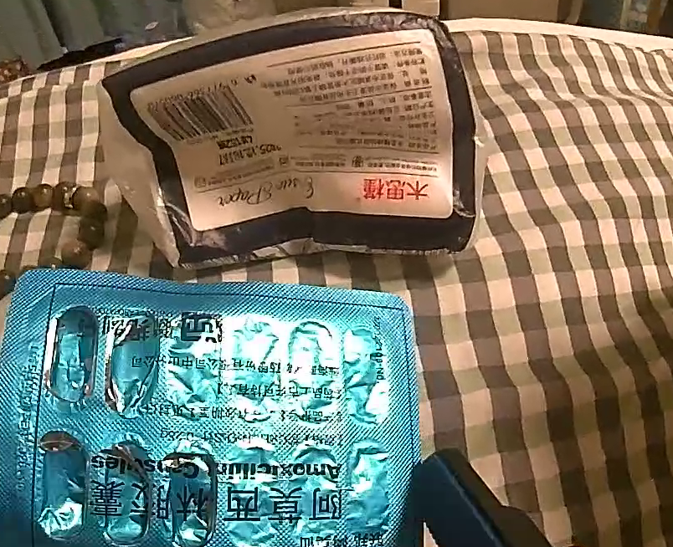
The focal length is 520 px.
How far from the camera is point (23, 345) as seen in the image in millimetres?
90

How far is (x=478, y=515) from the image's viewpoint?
0.275 feet

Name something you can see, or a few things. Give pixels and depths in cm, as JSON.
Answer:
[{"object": "blue blister pack", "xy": [211, 437], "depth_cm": 9.5}, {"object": "tissue bag", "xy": [303, 144], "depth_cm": 16.5}]

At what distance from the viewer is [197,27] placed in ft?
4.000

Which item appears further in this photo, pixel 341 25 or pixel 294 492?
pixel 341 25

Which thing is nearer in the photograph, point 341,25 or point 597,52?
point 341,25

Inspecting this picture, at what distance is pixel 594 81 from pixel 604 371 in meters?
0.160

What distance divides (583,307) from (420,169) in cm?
7.6

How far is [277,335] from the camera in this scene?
10.7 centimetres

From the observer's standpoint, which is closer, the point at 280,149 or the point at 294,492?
the point at 294,492

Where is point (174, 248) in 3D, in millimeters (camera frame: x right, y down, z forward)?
(-56, -9, 173)

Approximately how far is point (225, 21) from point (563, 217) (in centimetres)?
122.7

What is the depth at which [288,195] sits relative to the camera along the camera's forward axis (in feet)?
0.580

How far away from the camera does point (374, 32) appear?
14.4 cm

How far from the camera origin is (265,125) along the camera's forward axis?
0.161 m

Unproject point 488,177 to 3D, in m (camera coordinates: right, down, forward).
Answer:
(0.063, -0.038, 0.202)

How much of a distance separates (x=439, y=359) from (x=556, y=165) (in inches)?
4.15

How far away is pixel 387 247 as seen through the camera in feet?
0.560
